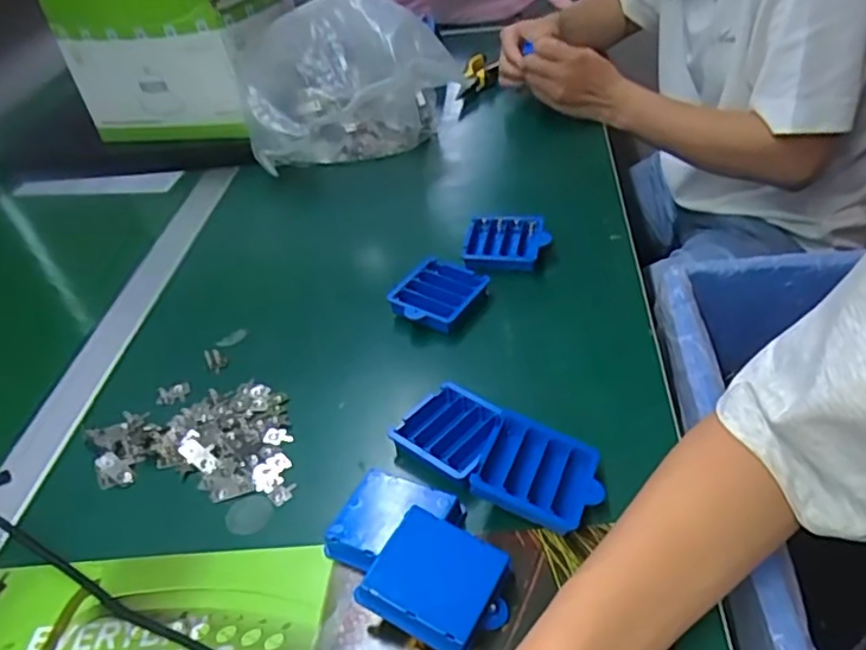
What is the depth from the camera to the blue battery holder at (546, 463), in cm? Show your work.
Edge pixels: (488, 451), (602, 503)
Real size across the line of sight ≈ 7.9 cm
Size in the image = sqrt((602 - 488)^2 + (503 - 451)^2) = 125 px
Focal length ≈ 670 px
Distance from the camera = focal length * real size / size in the image = 670 * 7.9 / 125 = 42.3 cm
